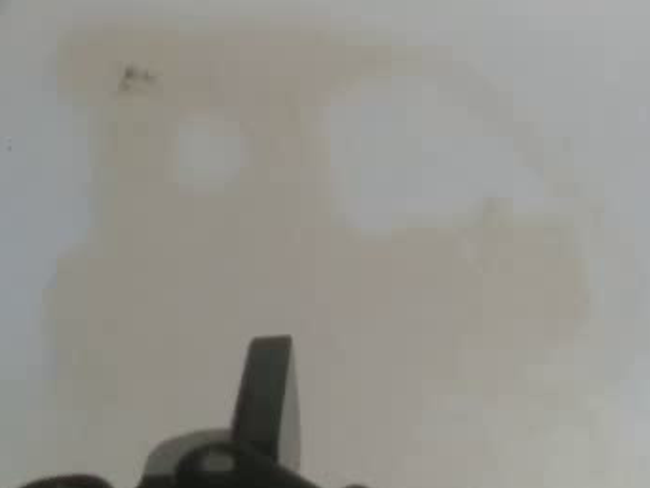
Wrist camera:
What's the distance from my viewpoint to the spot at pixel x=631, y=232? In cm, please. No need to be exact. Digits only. 37
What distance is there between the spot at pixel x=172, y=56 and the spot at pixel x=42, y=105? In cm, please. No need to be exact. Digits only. 5
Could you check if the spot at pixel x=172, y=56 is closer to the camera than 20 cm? No.
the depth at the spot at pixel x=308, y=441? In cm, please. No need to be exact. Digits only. 34
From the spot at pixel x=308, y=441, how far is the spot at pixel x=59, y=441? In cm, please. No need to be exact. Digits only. 7
